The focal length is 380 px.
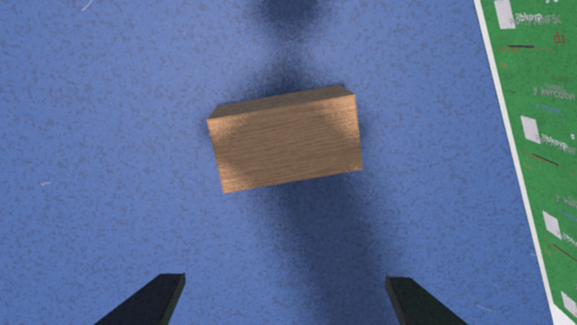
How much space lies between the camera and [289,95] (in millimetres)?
286

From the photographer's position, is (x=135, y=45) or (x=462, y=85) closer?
(x=135, y=45)

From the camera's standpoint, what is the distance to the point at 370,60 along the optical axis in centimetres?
29.3

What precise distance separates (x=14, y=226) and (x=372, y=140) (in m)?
0.308

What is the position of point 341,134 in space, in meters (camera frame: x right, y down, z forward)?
(0.035, -0.018, 0.250)

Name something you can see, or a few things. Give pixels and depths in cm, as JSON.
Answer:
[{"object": "block", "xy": [286, 138], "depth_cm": 24.9}]

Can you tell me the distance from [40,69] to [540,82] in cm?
89.0

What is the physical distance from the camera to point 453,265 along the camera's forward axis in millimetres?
355

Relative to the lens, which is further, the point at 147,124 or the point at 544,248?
the point at 544,248

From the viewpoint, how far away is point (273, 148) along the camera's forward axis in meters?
0.250

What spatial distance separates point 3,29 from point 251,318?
0.309m

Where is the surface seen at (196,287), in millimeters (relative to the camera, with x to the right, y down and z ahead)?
(-84, 114, 347)

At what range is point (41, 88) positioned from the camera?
286 mm

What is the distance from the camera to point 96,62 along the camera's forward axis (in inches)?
11.10

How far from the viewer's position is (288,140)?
24.9cm

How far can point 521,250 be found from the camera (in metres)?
0.354

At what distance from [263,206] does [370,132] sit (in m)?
0.109

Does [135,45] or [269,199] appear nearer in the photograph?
[135,45]
